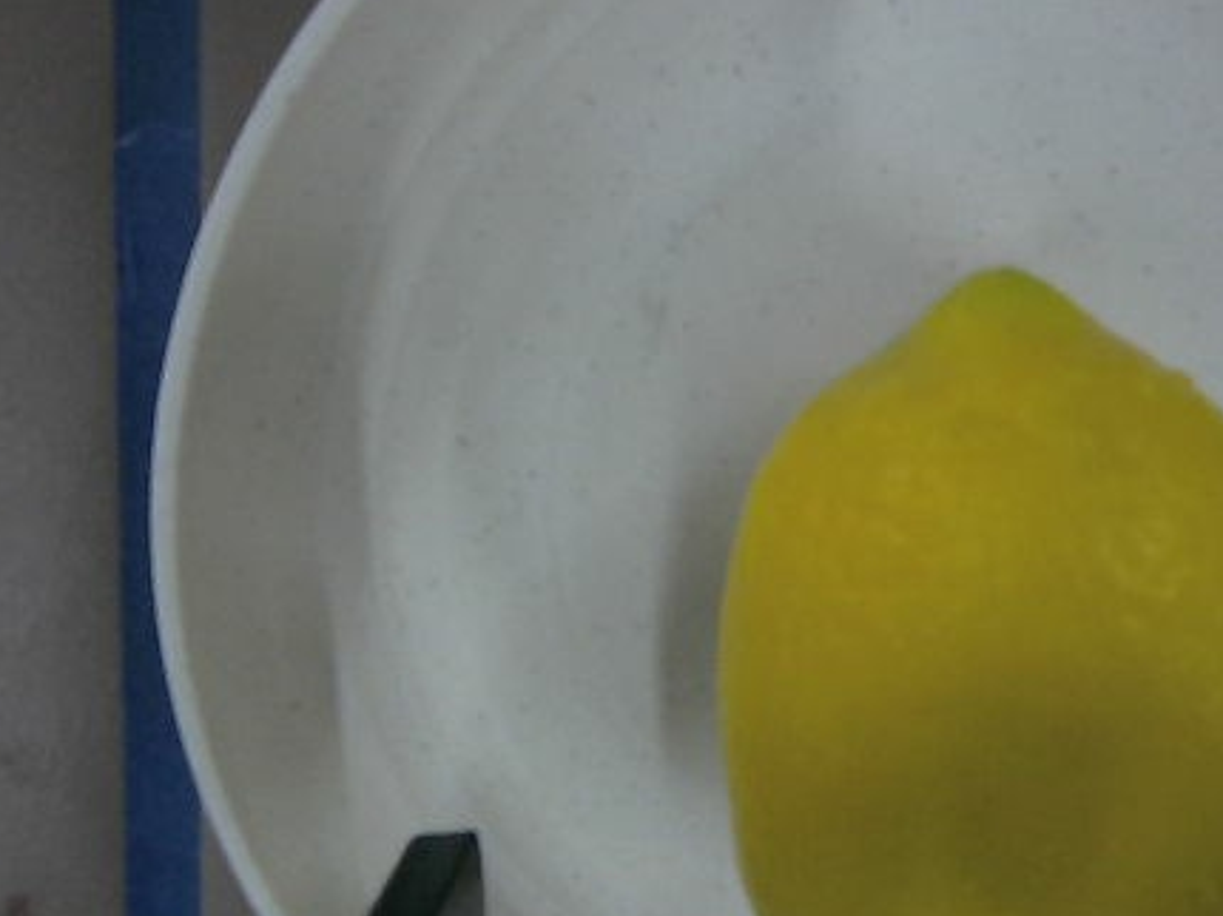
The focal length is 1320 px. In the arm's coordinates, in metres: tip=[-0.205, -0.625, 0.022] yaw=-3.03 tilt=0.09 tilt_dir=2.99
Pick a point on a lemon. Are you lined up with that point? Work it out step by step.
Lemon: pixel (1022, 689)
Going straight down, the gripper lands at: (876, 854)
Gap right in the image ≈ 0.008 m
Gap up in the image ≈ 0.035 m
Image right, in the arm's axes = (cos(yaw), sin(yaw)) = (cos(-3.03), sin(-3.03)) = (-0.994, -0.111)
Image up, in the arm's axes = (-sin(yaw), cos(yaw)) = (0.111, -0.994)
Move = gap right × image right + gap up × image up = 0.008 × (-0.994, -0.111) + 0.035 × (0.111, -0.994) = (-0.004, -0.036) m
Goal = tip + move = (-0.205, -0.625) + (-0.004, -0.036) = (-0.209, -0.661) m
Length of the move = √((-0.004)² + (-0.036)²) = 0.036 m
Lined up (within 0.02 m)? 0.036 ≥ 0.02, so no
